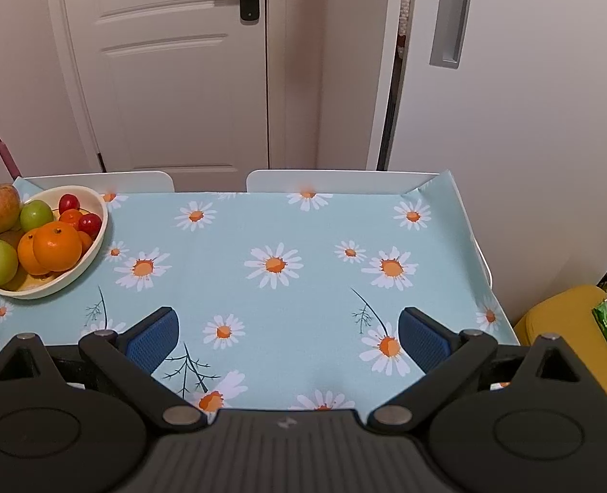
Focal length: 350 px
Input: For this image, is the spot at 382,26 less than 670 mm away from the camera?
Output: yes
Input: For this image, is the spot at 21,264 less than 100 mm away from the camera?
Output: no
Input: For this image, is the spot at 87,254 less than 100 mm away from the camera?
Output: no
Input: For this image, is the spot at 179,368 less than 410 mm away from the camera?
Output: yes
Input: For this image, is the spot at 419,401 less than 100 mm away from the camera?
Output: yes
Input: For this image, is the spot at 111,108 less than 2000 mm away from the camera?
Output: yes
